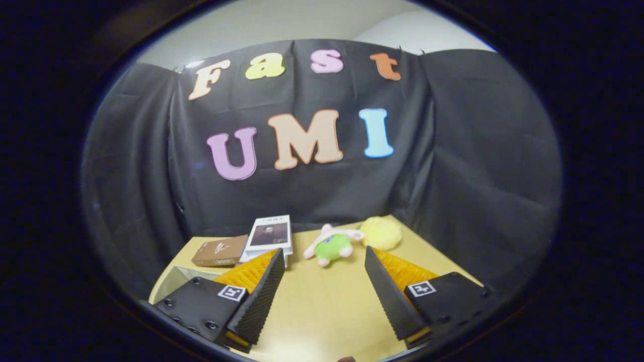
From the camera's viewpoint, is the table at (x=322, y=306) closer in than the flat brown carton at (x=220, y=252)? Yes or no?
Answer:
Yes.
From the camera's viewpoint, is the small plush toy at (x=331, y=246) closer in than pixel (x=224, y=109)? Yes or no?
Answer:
Yes.
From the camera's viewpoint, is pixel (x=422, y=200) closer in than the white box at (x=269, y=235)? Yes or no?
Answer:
No.
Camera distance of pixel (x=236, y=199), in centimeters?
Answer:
Pixel (x=236, y=199) sits about 87.4 centimeters away.
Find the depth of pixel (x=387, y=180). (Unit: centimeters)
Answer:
About 88.2 centimeters from the camera.
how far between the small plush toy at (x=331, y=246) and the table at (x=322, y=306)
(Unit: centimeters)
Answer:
Just about 23.5 centimeters.
